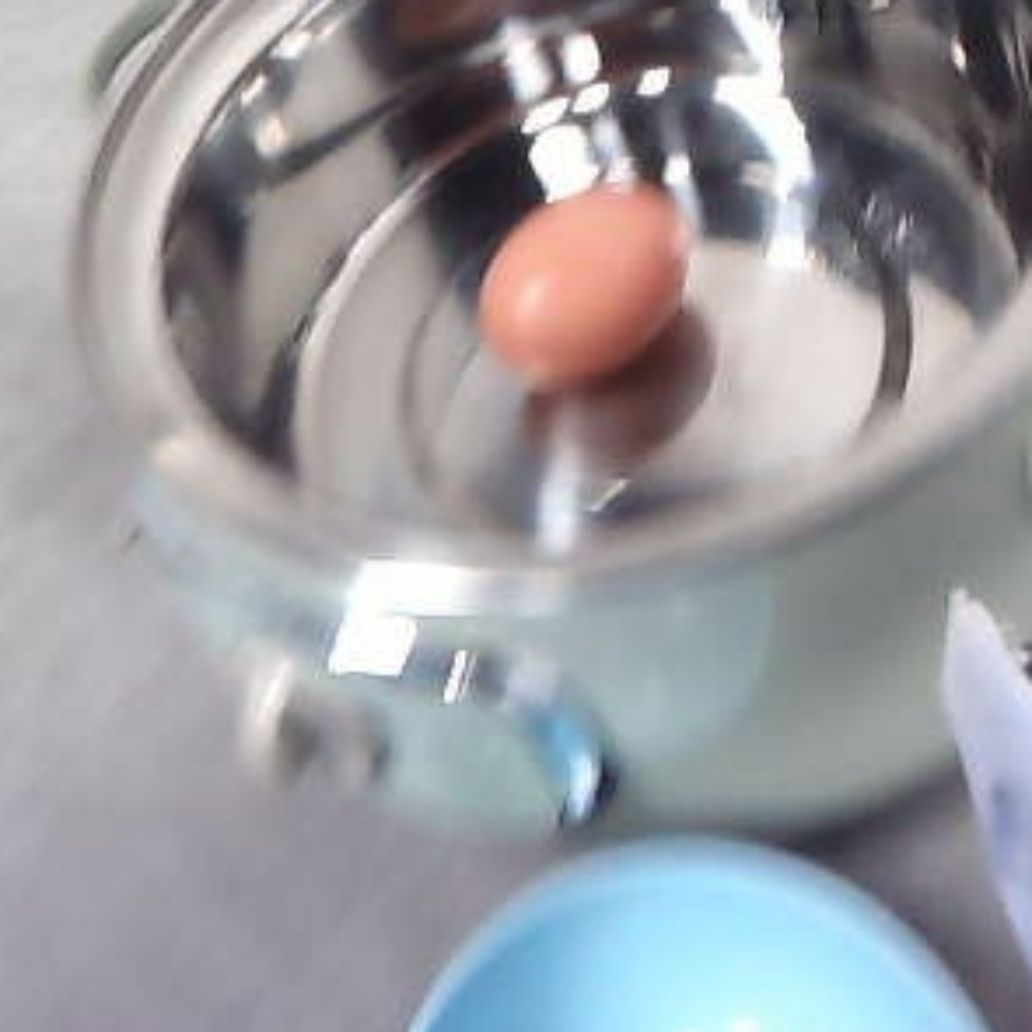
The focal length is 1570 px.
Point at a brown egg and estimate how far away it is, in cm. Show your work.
Location: (585, 281)
Edge pixels: (479, 324), (687, 250)
Size in pixels = sqrt((687 - 479)^2 + (324 - 250)^2) = 221 px
Actual size: about 5.4 cm
Distance = focal length * actual size / size in pixels = 1570 * 5.4 / 221 = 38.4 cm
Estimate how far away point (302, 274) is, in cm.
40.8
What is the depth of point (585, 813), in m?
0.319
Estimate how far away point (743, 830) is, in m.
0.344
